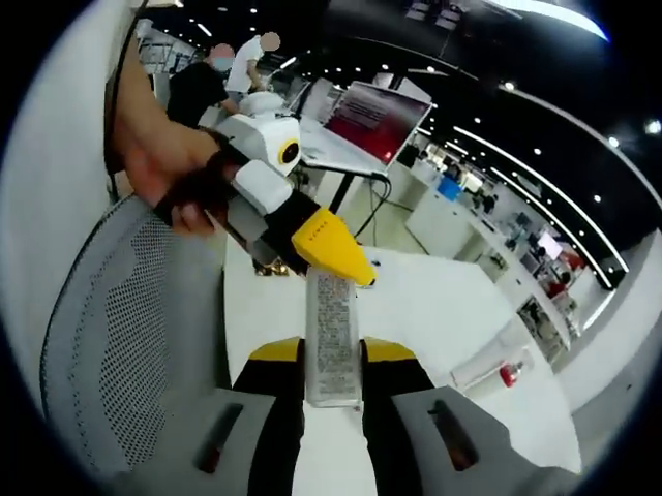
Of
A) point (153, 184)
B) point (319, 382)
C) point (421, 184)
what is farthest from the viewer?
point (421, 184)

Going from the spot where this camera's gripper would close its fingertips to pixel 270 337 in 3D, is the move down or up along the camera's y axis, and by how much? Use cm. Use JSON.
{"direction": "down", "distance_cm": 7.2}

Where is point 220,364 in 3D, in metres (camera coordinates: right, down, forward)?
(-0.136, 0.146, 0.210)

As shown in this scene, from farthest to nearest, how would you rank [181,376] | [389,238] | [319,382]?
1. [389,238]
2. [181,376]
3. [319,382]

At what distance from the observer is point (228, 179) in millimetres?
125

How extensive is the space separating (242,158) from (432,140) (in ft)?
20.138

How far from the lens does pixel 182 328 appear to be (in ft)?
0.665

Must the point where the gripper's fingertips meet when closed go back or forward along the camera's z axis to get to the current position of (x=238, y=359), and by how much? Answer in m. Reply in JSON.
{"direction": "forward", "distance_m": 0.096}

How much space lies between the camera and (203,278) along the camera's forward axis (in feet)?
0.924

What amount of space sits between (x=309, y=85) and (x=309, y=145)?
927 mm

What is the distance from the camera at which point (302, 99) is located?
114.4 centimetres

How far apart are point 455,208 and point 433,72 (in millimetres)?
2534

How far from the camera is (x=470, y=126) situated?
13.455ft

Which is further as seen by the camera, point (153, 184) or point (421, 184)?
point (421, 184)

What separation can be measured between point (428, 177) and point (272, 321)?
11.080 feet

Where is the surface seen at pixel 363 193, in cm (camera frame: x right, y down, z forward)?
(50.4, -83.6, 353.3)

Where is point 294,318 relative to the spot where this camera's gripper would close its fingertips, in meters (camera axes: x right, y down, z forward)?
(-0.070, 0.057, 0.185)

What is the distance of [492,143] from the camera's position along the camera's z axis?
386.1 cm

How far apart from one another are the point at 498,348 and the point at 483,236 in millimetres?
2450

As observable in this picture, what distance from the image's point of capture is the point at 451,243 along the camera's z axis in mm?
2546

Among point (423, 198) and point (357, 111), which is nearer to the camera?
point (357, 111)

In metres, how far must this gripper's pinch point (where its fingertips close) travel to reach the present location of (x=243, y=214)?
0.104

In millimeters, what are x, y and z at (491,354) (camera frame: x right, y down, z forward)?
(246, 172, 240)

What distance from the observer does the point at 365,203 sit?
322.5cm

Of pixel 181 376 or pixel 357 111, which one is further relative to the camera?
pixel 357 111

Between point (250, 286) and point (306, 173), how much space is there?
6.635 feet

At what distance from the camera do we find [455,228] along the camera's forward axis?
8.136 feet
